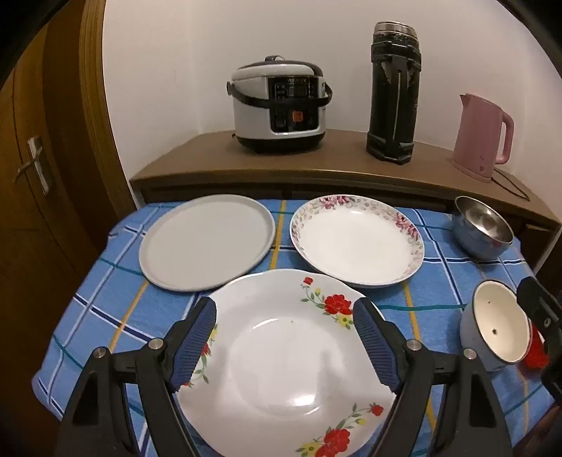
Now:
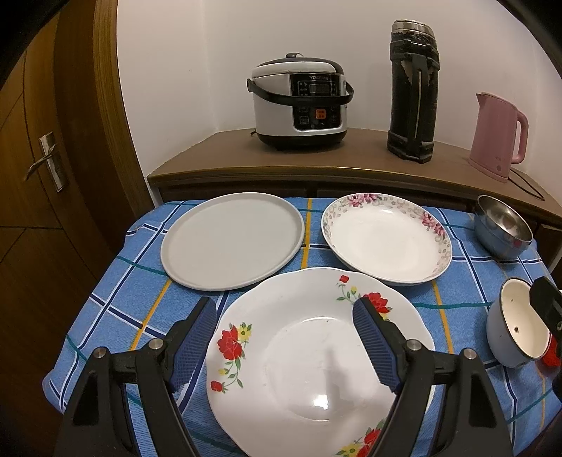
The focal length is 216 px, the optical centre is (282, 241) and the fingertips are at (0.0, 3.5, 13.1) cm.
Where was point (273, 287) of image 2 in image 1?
[240, 288]
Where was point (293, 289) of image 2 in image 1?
[259, 290]
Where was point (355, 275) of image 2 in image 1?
[319, 277]
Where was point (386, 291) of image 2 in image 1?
[349, 293]
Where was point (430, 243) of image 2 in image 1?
[402, 244]
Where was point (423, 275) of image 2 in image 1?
[393, 277]
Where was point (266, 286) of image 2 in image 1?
[232, 287]
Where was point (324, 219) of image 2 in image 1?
[293, 222]
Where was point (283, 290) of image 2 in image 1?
[249, 291]
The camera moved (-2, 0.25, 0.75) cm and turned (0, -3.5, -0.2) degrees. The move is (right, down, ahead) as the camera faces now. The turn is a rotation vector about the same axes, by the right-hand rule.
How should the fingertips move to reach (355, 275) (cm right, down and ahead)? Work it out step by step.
In image 1: (319, 277)
Lens distortion: too large to triangulate
Depth: about 19.3 cm
Right of the camera: about 6.8 cm
Down from the camera: about 3.1 cm
Offset = (right, down, depth) - fingertips = (6.8, 3.1, 19.3) - (0.0, 3.5, 13.1) = (6.8, -0.4, 6.2) cm
Would the fingertips close on that exact spot? no
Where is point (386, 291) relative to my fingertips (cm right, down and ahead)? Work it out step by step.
In image 1: (349, 293)
Lens distortion: too large to triangulate
Depth: about 17.6 cm
Right of the camera: about 9.3 cm
Down from the camera: about 4.5 cm
Offset = (right, down, depth) - fingertips = (9.3, 4.5, 17.6) - (0.0, 3.5, 13.1) = (9.3, 1.0, 4.5) cm
Would the fingertips close on that exact spot? no
